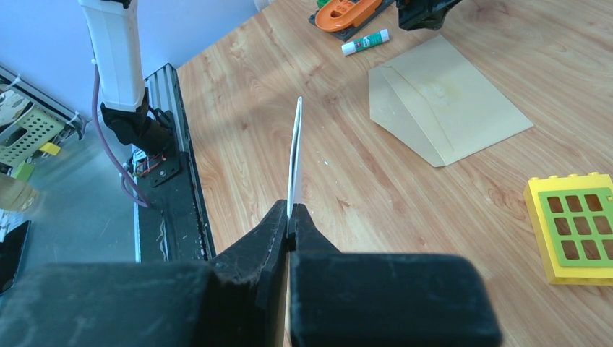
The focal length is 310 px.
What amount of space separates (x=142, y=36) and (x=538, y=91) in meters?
0.83

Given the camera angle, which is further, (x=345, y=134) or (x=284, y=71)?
(x=284, y=71)

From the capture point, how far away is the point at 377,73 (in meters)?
0.51

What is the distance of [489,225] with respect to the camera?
338mm

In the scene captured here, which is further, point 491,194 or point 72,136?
point 72,136

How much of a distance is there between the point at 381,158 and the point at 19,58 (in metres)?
0.85

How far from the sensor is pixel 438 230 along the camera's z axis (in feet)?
1.17

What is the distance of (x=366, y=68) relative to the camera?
0.53 m

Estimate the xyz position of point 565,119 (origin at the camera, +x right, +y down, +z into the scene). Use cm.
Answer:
(30.7, -6.1, 36.0)

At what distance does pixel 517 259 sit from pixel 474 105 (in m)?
0.20

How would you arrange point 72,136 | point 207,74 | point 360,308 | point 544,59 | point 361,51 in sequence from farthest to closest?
point 72,136
point 207,74
point 361,51
point 544,59
point 360,308

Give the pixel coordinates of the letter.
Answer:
[295, 159]

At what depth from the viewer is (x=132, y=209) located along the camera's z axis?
593mm

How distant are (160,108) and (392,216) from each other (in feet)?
1.99

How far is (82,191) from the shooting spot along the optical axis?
69.7cm

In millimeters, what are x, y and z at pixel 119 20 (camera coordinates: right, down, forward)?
(-240, -198, 401)

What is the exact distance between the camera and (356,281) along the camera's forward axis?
32 mm

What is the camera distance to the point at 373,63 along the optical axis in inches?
20.86
